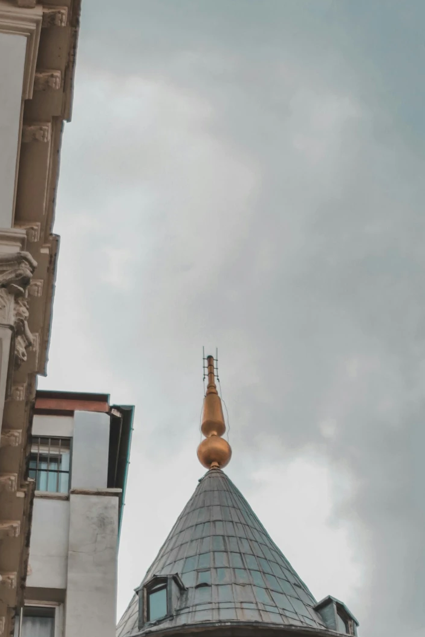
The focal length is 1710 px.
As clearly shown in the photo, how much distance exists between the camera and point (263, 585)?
2207 inches

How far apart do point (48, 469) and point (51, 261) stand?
818 cm

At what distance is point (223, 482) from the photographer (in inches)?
2604

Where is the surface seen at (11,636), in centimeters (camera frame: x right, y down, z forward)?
(-232, 366, 1965)

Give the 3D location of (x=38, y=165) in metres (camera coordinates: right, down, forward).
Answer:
(-1.65, -1.44, 16.43)

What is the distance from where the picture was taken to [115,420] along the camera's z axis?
25.7 meters

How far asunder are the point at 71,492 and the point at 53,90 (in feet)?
26.5

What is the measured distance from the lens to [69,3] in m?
17.4

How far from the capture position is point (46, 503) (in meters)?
23.5

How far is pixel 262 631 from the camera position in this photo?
48227mm

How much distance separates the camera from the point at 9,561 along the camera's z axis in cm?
1643

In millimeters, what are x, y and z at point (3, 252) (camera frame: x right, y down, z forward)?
(-1717, -536, 14254)

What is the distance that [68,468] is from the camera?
24.4 meters

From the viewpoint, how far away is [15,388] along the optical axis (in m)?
14.9
